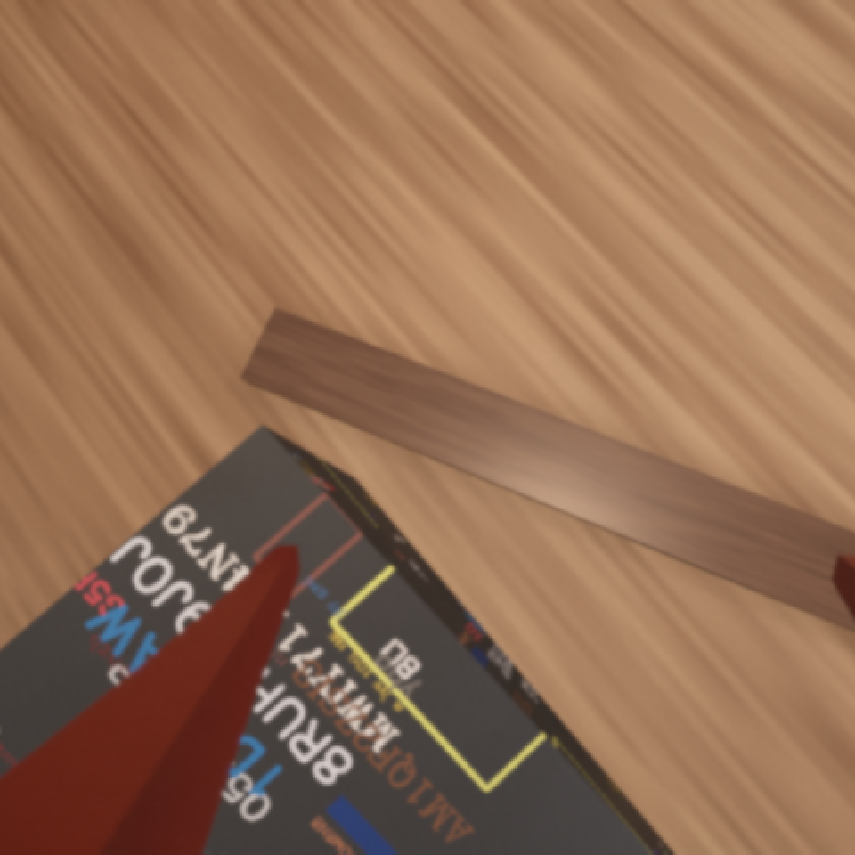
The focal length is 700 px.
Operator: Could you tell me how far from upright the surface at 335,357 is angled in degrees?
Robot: about 90 degrees
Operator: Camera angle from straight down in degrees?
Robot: about 15 degrees
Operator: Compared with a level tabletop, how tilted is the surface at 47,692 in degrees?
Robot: about 17 degrees
